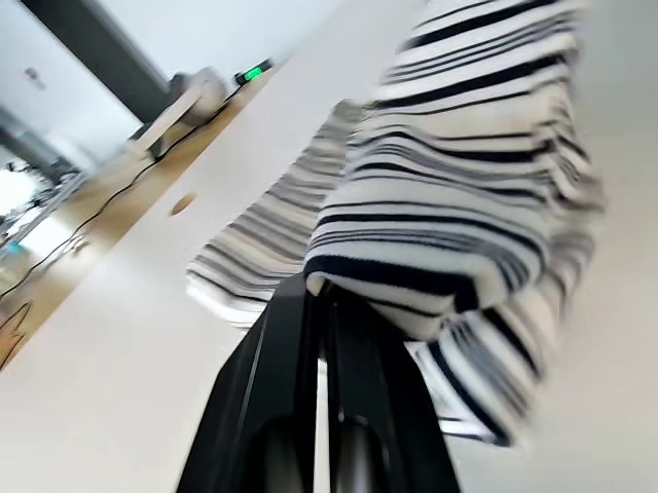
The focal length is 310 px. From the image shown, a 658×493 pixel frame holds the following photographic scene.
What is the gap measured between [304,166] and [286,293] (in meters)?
0.22

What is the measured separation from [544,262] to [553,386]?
0.144ft

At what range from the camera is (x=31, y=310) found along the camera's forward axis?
50.2 centimetres

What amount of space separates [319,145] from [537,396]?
263mm

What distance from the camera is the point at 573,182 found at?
0.435 feet

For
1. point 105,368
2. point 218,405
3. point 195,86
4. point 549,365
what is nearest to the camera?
point 218,405

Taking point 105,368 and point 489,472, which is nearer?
point 489,472

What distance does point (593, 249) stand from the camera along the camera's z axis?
121 millimetres

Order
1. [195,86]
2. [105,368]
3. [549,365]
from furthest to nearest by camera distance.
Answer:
1. [195,86]
2. [105,368]
3. [549,365]

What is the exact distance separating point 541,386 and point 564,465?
0.074 feet

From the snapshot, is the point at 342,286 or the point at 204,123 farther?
the point at 204,123

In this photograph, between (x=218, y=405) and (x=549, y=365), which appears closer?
(x=218, y=405)

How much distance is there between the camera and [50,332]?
1.214 feet

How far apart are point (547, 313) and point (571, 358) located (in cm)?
1.6

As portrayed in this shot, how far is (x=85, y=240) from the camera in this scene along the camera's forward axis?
0.61 meters

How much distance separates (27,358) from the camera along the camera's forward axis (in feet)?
1.18

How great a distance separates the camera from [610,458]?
0.277 feet

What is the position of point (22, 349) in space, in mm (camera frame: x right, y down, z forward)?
(-386, 109, 386)

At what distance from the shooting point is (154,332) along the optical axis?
250 millimetres

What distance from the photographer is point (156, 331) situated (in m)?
0.25

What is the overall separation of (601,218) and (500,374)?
8.0cm

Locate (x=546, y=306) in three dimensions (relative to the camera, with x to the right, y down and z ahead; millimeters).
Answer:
(78, 16, 113)

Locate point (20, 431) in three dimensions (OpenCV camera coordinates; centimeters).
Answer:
(-27.0, 14.7, 26.5)
